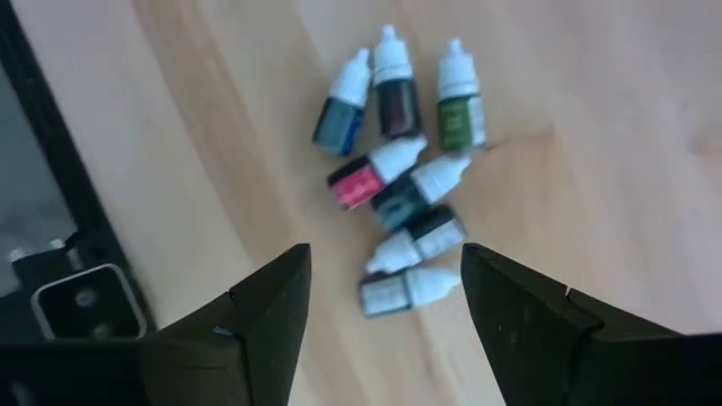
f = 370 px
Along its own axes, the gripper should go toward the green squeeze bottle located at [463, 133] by 34 millimeters right and 27 millimeters up.
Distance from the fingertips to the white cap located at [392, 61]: 93 millimeters.
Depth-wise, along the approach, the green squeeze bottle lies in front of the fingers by 61 millimeters.
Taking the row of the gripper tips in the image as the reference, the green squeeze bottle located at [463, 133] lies above it.
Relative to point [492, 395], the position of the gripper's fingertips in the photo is higher.
